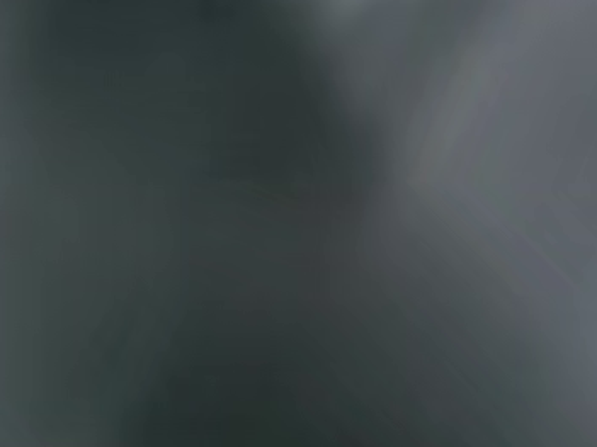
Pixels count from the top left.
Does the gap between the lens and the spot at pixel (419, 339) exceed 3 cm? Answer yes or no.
yes
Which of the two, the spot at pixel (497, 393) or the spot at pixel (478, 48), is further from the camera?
spot at pixel (478, 48)
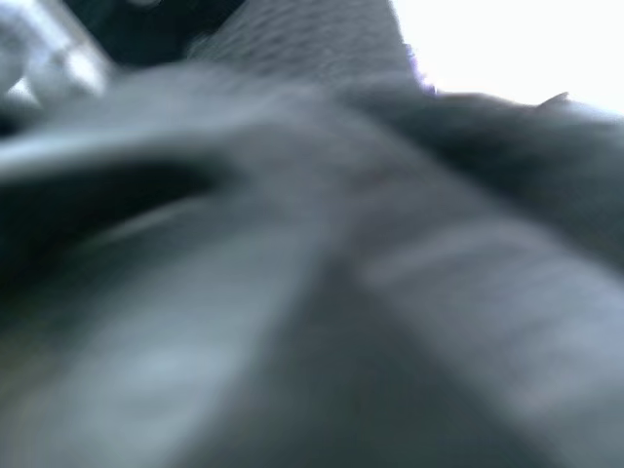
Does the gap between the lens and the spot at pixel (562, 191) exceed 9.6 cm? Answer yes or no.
no
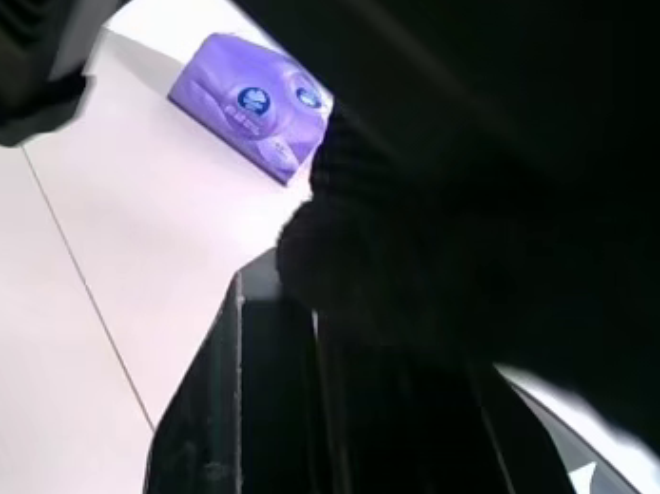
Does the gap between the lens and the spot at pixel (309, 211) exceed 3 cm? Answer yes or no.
yes
